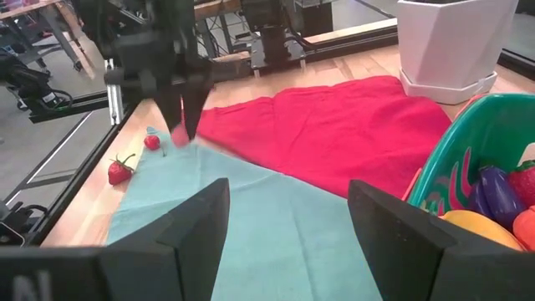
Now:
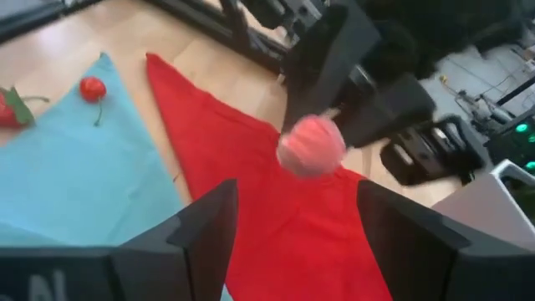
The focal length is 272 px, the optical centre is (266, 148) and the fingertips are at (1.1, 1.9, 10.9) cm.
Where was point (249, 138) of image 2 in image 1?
[254, 110]
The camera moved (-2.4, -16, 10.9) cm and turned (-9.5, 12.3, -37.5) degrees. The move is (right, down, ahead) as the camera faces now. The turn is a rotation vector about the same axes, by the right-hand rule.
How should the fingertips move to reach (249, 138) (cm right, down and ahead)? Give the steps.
Same point in image 1: (254, 110)
Lens distortion: small
With the camera's turn undone = (254, 110) rotated by (9.5, -12.3, 37.5) degrees = (239, 46)
Shift in y = 46 − 138 = -92 px
Pixels from centre = 46 − 148 = -102 px
Depth = (focal length × move down − pixels from centre × move ahead) / shift = (272 × (-16) − (-102) × 10.9) / (-92) = (-4352 − (-1111.8)) / (-92) = -3240.2 / (-92) = 35.2 cm
Right of the camera = (x − centre x) × depth / focal length = (249 − 266) × 35.2 / 272 = -2.2 cm
Down from the camera = (y − centre y) × depth / focal length = (138 − 148) × 35.2 / 272 = -1.3 cm
Offset = (right, down, depth) − fingertips = (-2.2, -1.3, 35.2) − (1.1, 1.9, 10.9) = (-3.3, -3.2, 24.3) cm
If I closed now, would that point be between the fingertips? no
